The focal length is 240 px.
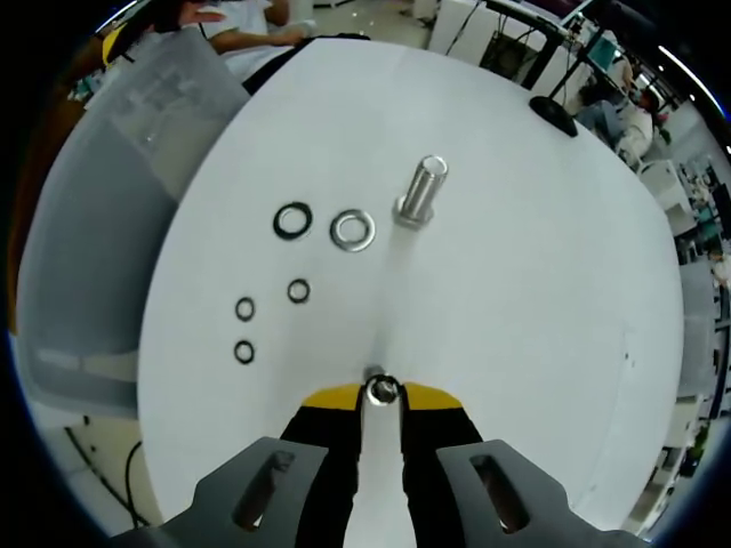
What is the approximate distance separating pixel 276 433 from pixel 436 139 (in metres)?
0.310

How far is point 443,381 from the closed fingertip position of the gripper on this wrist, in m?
0.066

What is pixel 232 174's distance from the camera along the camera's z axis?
195 mm

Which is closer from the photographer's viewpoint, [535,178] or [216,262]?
[216,262]

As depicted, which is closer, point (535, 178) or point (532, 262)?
point (532, 262)

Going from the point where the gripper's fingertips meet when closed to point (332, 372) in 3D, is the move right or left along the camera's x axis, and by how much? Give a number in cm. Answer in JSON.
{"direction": "left", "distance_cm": 3.3}

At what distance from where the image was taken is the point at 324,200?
0.193 metres

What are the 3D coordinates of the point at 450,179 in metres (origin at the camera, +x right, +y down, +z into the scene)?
(0.073, -0.095, 0.209)

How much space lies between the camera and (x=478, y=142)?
0.228m

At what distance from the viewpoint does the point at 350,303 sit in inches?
6.91

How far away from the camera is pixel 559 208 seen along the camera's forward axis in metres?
0.219

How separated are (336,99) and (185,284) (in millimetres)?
257

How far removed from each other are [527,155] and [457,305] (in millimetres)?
226

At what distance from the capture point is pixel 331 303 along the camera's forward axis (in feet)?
0.572

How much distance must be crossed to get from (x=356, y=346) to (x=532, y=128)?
15.12 inches

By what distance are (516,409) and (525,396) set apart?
0.047 ft

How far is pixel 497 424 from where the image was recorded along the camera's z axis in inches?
6.32

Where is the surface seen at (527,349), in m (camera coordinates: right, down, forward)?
(0.136, 0.063, 0.177)

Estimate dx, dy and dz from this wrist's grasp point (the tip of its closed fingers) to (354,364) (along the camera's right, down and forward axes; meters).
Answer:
(-0.018, -0.001, 0.040)

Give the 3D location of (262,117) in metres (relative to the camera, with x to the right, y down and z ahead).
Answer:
(-0.132, -0.192, 0.217)

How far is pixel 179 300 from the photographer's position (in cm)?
16.3

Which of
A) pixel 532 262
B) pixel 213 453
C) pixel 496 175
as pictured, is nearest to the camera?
pixel 213 453

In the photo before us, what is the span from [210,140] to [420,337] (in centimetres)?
32.5

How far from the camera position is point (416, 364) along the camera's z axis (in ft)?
0.553

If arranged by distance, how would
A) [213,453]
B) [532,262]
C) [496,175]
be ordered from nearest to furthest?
[213,453] < [532,262] < [496,175]

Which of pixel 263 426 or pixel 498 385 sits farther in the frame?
pixel 498 385

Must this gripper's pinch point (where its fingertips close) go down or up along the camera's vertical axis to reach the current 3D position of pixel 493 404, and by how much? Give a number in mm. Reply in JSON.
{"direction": "down", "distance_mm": 43}
